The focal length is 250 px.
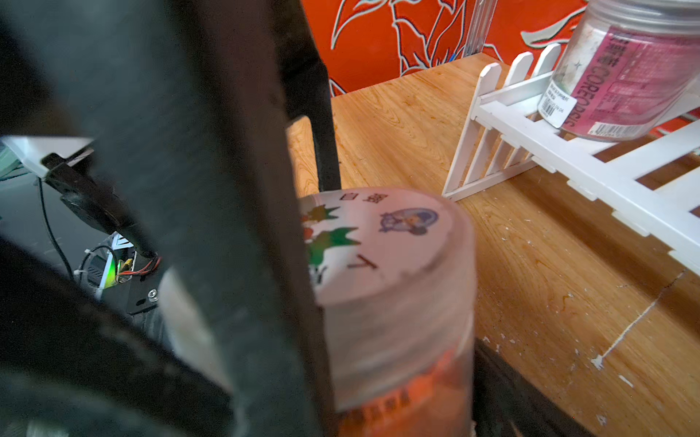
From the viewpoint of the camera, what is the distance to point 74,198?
23.3 cm

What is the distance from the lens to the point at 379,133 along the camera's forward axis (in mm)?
466

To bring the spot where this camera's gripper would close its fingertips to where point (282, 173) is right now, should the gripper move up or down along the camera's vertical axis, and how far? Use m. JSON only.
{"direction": "up", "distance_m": 0.056}

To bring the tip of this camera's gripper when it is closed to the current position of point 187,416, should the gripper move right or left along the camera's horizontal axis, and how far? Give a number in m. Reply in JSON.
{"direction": "left", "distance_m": 0.024}

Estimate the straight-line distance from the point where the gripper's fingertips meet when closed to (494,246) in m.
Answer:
0.279

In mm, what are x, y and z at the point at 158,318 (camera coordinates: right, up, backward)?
(-211, -112, -280)

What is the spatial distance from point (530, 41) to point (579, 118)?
51.2cm

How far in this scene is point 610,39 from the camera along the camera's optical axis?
0.555ft

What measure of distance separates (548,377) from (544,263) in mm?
117

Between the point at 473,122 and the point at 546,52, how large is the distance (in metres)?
0.081

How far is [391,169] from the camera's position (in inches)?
15.77

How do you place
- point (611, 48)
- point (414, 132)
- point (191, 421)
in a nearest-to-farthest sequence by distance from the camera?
1. point (191, 421)
2. point (611, 48)
3. point (414, 132)

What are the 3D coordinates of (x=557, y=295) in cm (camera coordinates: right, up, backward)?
(22.8, -8.2, -26.0)

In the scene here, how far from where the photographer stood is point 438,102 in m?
0.515

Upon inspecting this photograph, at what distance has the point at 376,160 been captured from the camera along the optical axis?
16.50 inches

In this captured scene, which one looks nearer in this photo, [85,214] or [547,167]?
[547,167]

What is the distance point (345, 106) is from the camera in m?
0.535

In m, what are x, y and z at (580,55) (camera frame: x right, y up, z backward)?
(0.183, 0.113, -0.188)

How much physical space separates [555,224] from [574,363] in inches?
6.22

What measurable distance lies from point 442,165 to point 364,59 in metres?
0.367

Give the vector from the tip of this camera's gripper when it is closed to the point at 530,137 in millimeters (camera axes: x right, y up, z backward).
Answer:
(153, 108, -105)

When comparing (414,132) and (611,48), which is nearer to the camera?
(611,48)

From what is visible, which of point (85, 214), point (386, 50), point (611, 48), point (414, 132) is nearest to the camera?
point (611, 48)

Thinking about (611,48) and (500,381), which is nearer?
(500,381)

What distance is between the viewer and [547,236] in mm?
303

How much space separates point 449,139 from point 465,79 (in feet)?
0.745

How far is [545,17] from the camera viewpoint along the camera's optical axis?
1.685ft
